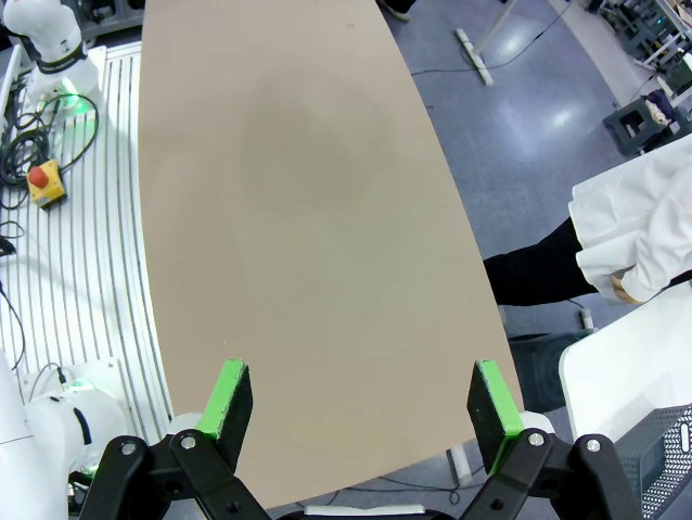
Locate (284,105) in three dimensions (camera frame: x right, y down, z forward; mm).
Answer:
(-121, -305, 732)

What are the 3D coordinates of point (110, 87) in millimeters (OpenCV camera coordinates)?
(-597, -441, 802)

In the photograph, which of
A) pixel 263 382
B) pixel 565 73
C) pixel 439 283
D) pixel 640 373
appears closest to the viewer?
pixel 263 382

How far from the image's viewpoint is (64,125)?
74.4cm

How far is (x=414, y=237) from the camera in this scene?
0.715 m

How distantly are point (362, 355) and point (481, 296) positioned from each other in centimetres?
25.9

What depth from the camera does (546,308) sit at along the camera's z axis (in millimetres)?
1817

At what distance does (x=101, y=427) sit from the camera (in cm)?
52.5

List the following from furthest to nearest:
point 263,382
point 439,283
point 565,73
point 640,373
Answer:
point 565,73 > point 640,373 > point 439,283 > point 263,382

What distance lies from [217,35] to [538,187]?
190.2 cm

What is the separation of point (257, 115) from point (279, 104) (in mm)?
51

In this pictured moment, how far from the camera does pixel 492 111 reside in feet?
7.009

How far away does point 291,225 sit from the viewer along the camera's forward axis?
66.4cm

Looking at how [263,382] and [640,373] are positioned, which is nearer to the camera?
[263,382]

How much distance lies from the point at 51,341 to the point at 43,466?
40.2 centimetres

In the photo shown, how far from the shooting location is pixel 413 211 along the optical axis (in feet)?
2.398

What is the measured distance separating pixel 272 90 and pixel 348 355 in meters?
0.533

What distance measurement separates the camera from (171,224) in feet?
2.016

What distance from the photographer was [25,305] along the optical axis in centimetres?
62.1

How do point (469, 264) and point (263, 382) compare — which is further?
point (469, 264)

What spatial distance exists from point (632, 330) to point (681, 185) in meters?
0.415

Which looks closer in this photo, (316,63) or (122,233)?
(122,233)

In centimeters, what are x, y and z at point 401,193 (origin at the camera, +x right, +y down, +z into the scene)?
(10.6, -12.6, 73.5)
